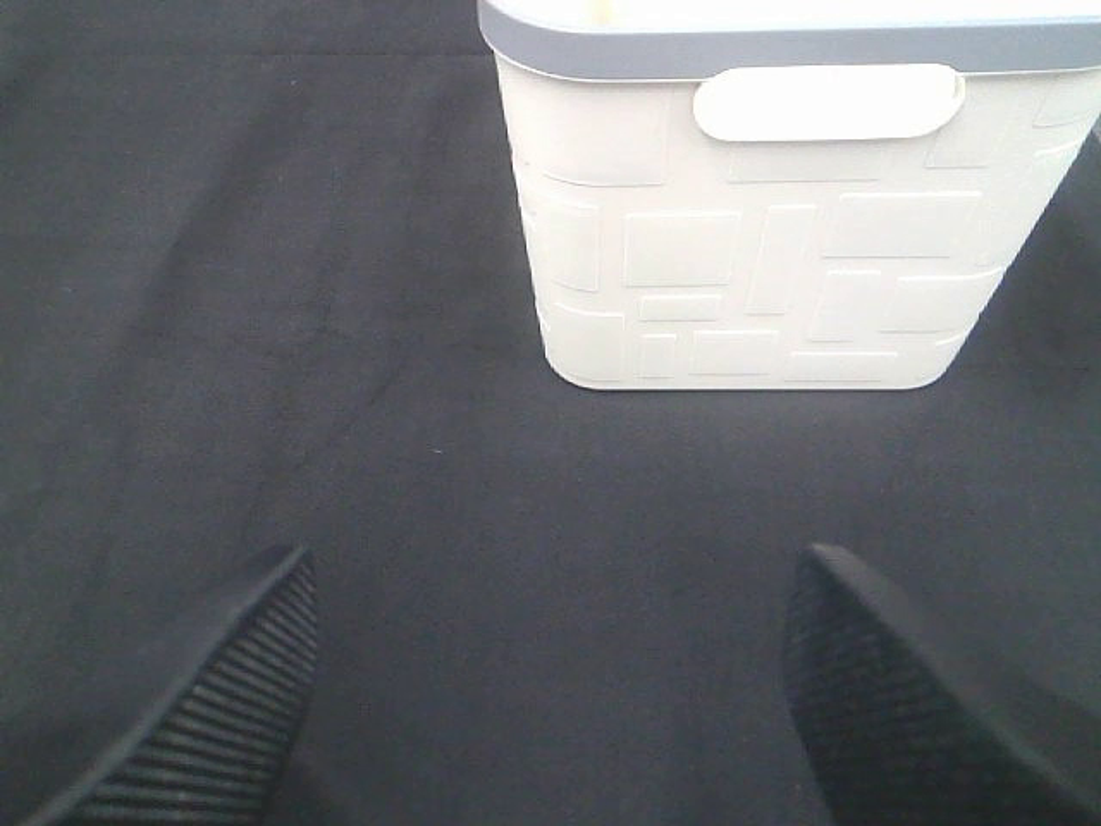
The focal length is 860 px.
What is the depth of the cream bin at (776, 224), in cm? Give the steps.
Physical size ≈ 22.3 cm
Opposite edges: (518, 195), (1053, 195)
Size in the image = 1053 - 518 = 535 px
Distance = focal length * physical size / size in the image = 860 * 22.3 / 535 = 35.8 cm
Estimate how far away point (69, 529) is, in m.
0.437
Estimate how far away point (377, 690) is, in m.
0.377
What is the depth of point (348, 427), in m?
0.474
